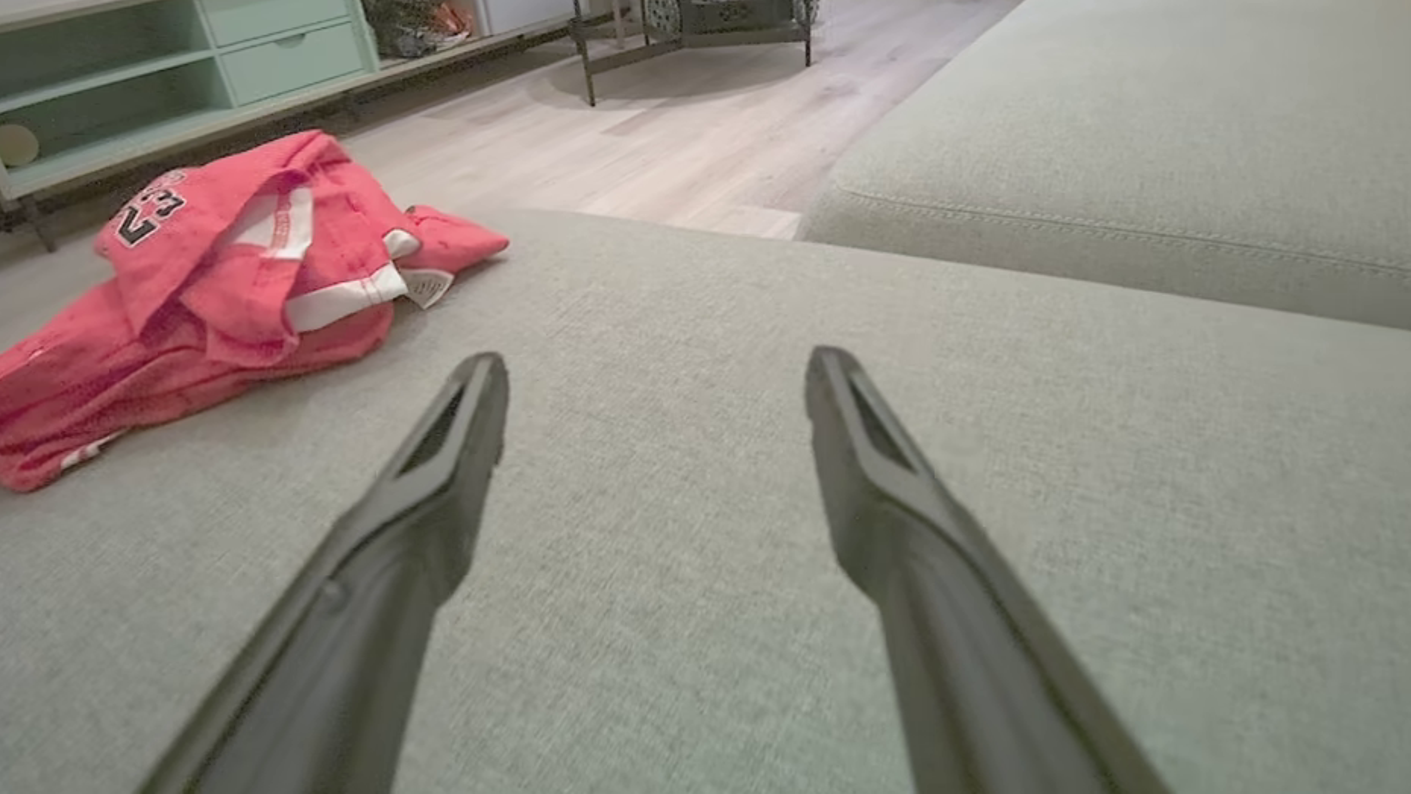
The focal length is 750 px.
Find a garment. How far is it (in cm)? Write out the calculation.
Location: (188, 324)
Edges: (132, 199), (215, 404)
Apparent size = √((215 − 132)² + (404 − 199)²) = 221 px
Physical size ≈ 11.1 cm
Distance from the camera = focal length × physical size ÷ apparent size = 750 × 11.1 ÷ 221 = 37.7 cm
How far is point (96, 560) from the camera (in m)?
0.28
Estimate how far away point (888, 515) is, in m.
0.08
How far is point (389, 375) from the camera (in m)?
0.35
